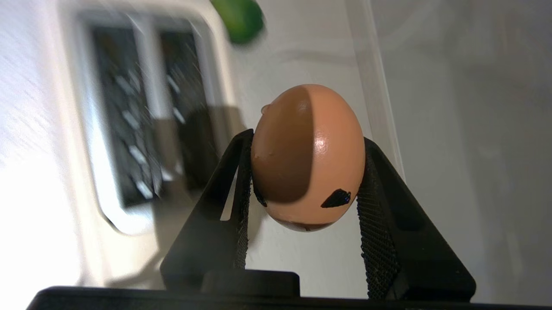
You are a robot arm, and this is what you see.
<question>Along the optical axis, what's the offset from the spot at pixel (519, 89) to the spot at pixel (459, 169)? Tell me briefly.</question>
<answer>Estimated 7.8 centimeters.</answer>
<question>how far away is the spot at pixel (530, 221) from the camera in this shot
Answer in a sentence.</question>
<answer>Its depth is about 38.8 centimeters.</answer>
<question>what is distance of the spot at pixel (466, 130) to the camera
Answer in a sentence.</question>
<answer>I'd estimate 43.2 centimeters.</answer>
<question>Which of the spot at pixel (507, 112) or the spot at pixel (459, 176) is the shorter distance from the camera? Answer in a sentence.</question>
<answer>Pretty sure it's the spot at pixel (507, 112).</answer>
<question>Say how far the spot at pixel (506, 190) is from the spot at pixel (530, 221). Tell me briefly.</question>
<answer>Roughly 4.9 centimeters in a straight line.</answer>
